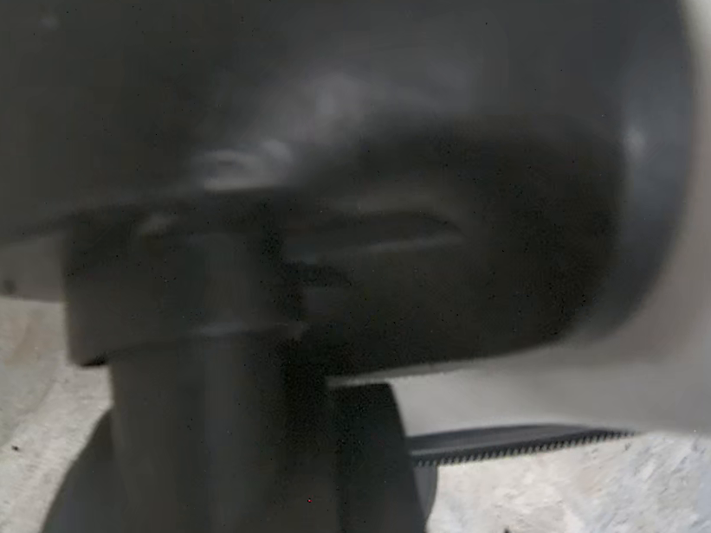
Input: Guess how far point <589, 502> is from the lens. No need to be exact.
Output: 10 inches
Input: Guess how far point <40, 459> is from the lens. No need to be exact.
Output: 9 inches
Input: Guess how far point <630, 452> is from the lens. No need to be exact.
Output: 10 inches
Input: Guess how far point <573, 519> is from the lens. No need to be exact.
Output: 10 inches
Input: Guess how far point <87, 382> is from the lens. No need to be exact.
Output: 9 inches
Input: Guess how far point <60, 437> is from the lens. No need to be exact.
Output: 9 inches
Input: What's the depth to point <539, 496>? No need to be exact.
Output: 10 inches
